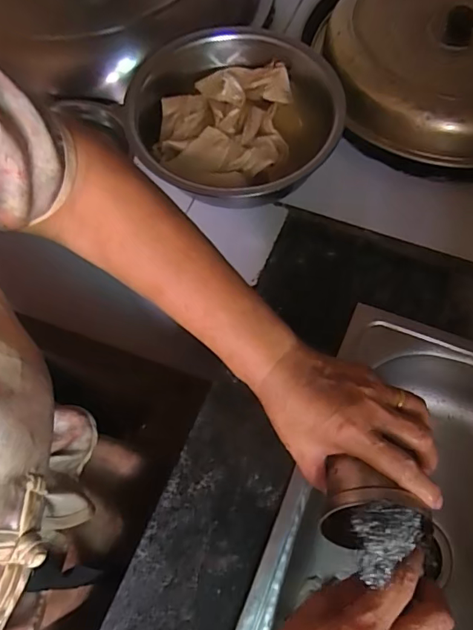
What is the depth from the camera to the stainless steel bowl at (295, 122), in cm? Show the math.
Edge pixels: (124, 116), (346, 116)
Real size across the line of sight: about 30.7 cm
Size in pixels = 346 - 124 = 222 px
Focal length: about 470 px
Distance from the camera = focal length * real size / size in pixels = 470 * 30.7 / 222 = 65.0 cm
